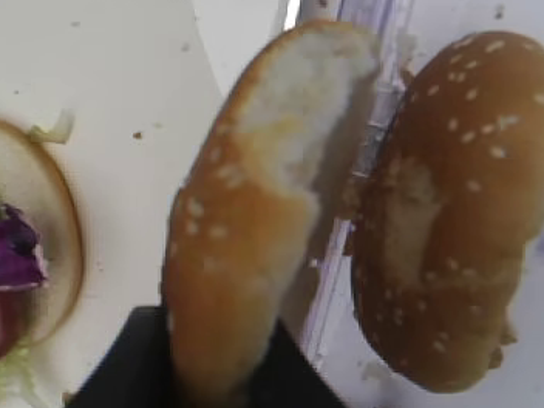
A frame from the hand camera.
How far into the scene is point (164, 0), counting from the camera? The camera is 9.2 inches from point (164, 0).
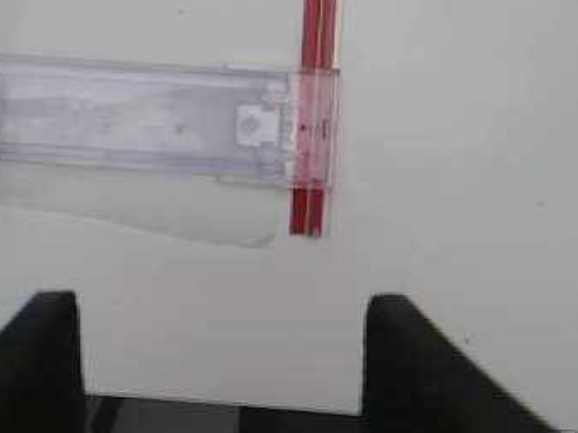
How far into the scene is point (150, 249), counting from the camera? The camera is 10.6 inches from point (150, 249).
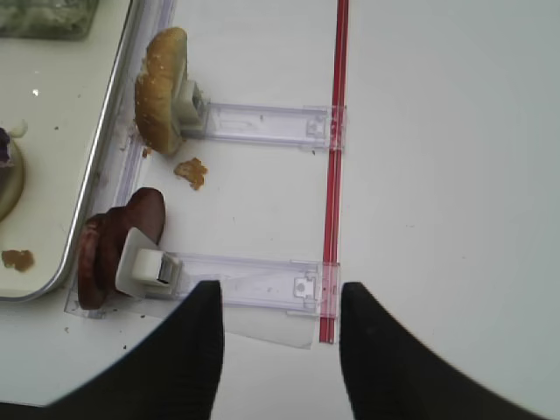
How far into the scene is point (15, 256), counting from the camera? The camera is 12.5 inches from point (15, 256).
